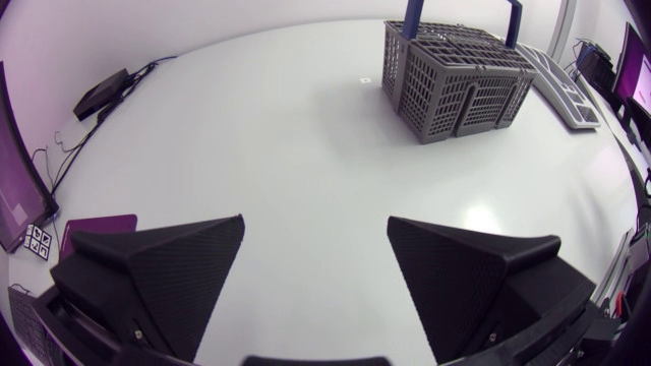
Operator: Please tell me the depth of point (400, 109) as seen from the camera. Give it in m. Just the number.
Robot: 0.307
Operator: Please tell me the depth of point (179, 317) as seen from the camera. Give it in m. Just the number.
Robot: 0.054
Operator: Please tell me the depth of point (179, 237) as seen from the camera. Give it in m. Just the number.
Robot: 0.062
